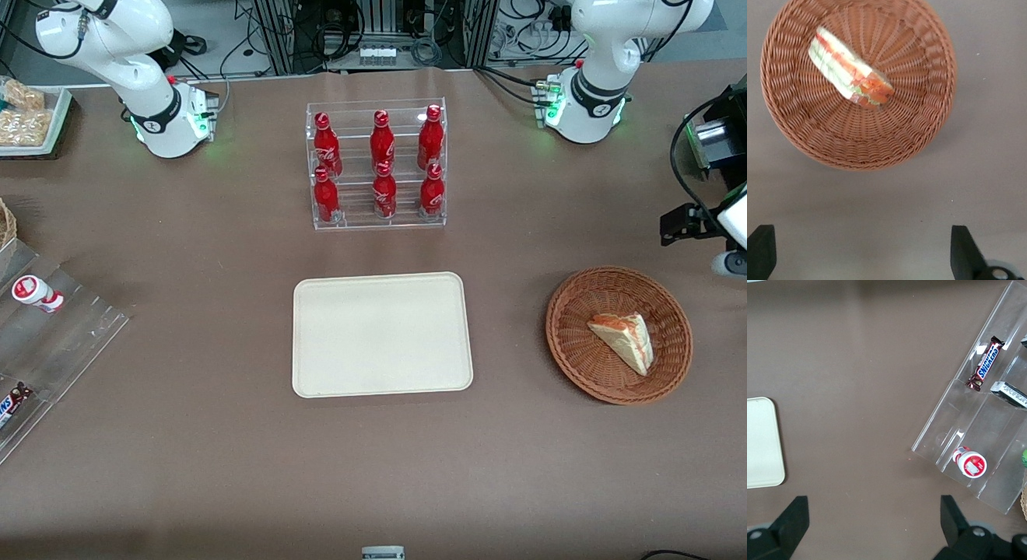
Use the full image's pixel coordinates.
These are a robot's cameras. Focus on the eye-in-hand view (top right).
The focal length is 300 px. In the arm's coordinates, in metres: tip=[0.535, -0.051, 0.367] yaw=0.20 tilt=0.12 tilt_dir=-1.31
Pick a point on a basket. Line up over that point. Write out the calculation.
Basket: pixel (901, 126)
Going straight down, the gripper lands at: (877, 106)
Error right in the picture ≈ 0.041 m
Error up in the picture ≈ -0.036 m
Picture right, in the arm's axes = (cos(yaw), sin(yaw)) = (cos(0.20), sin(0.20)) = (0.980, 0.199)
Picture up, in the arm's axes = (-sin(yaw), cos(yaw)) = (-0.199, 0.980)
Move = error right · picture right + error up · picture up = 0.041 · (0.980, 0.199) + (-0.036) · (-0.199, 0.980) = (0.047, -0.027) m
New position = tip + move = (0.535, -0.051) + (0.047, -0.027) = (0.582, -0.078) m
Distance to move = √(0.047² + (-0.027)²) = 0.054 m
Lined up before the move (within 0.02 m)? 0.054 ≥ 0.02, so no
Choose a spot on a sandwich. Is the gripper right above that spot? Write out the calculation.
Sandwich: pixel (849, 69)
Going straight down, the gripper lands at: (877, 106)
Error right in the picture ≈ -0.034 m
Error up in the picture ≈ 0.068 m
Picture right, in the arm's axes = (cos(yaw), sin(yaw)) = (cos(0.20), sin(0.20)) = (0.980, 0.199)
Picture up, in the arm's axes = (-sin(yaw), cos(yaw)) = (-0.199, 0.980)
Move = error right · picture right + error up · picture up = -0.034 · (0.980, 0.199) + 0.068 · (-0.199, 0.980) = (-0.047, 0.060) m
New position = tip + move = (0.535, -0.051) + (-0.047, 0.060) = (0.488, 0.009) m
Distance to move = √((-0.047)² + 0.060²) = 0.076 m
Lined up (within 0.02 m)? 0.076 ≥ 0.02, so no
